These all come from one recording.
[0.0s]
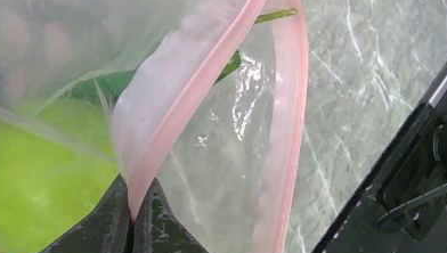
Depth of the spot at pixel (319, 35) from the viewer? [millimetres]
475
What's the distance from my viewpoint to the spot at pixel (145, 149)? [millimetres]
134
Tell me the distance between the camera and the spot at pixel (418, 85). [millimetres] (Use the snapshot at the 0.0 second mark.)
529
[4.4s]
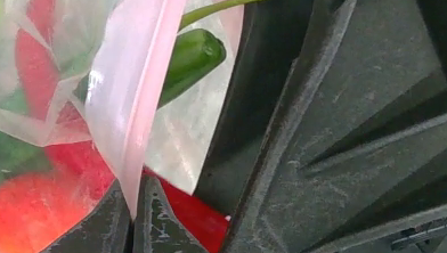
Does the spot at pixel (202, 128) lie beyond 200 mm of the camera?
yes
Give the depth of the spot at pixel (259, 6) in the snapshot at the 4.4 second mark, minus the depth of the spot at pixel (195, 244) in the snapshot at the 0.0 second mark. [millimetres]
81
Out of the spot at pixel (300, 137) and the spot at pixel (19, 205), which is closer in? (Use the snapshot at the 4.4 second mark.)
spot at pixel (300, 137)
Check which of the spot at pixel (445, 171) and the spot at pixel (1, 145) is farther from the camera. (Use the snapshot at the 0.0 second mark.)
spot at pixel (445, 171)
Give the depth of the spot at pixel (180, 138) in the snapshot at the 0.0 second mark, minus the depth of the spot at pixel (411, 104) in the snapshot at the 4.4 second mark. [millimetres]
270
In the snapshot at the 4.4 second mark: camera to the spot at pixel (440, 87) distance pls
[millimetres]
135
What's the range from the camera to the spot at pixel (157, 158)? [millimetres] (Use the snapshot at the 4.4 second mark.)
386
